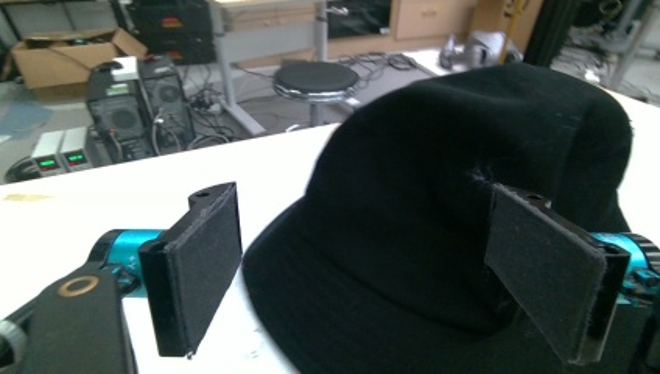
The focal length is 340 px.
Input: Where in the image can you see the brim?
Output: [327, 312]
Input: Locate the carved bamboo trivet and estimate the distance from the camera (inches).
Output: I don't see any carved bamboo trivet in this image.
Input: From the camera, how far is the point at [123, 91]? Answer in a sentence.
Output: The point at [123, 91] sits about 50.8 inches away.
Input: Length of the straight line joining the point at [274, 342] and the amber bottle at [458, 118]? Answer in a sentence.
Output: No amber bottle in view, so I can't say.
